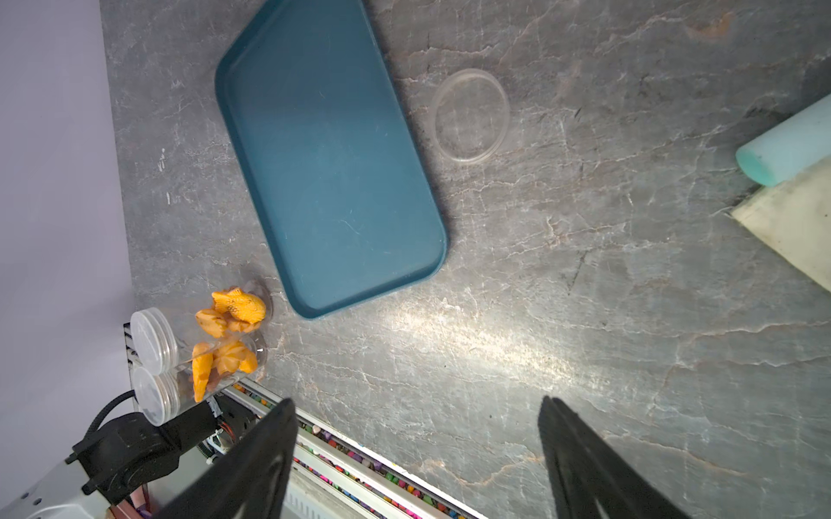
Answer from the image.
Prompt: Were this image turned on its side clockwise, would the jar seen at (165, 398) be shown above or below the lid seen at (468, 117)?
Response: above

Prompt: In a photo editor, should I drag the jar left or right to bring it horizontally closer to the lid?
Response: right

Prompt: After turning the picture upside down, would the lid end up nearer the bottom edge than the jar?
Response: yes

